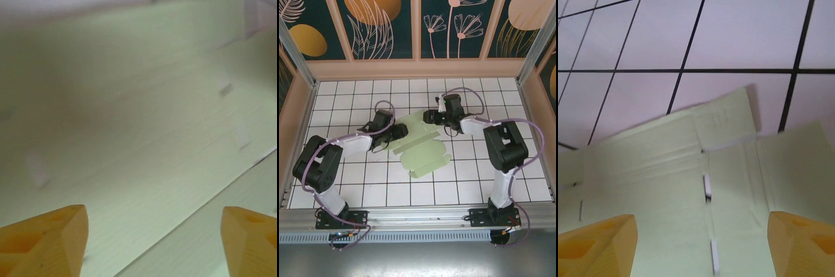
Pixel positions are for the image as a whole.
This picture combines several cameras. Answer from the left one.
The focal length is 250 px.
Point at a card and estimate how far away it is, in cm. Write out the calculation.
Position in the image: (138, 132)
Edges: (96, 15), (141, 252)
Size in pixels = √((141 - 96)² + (252 - 15)²) = 241 px
True size ≈ 14.5 cm
Distance = focal length · true size / size in pixels = 250 · 14.5 / 241 = 15.0 cm
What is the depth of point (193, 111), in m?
0.179
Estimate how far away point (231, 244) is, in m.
0.084
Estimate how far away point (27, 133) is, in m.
0.123
